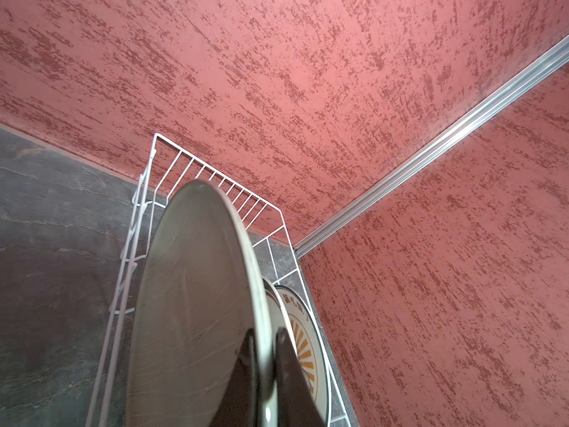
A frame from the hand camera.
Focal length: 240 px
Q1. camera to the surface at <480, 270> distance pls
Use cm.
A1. roughly 59.0 cm

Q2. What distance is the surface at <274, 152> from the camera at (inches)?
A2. roughly 20.9 in

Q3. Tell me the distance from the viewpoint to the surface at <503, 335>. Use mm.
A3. roughly 538 mm

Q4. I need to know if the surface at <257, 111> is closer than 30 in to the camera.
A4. yep

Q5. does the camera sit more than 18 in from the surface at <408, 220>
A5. yep

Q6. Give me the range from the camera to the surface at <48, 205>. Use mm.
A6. roughly 299 mm

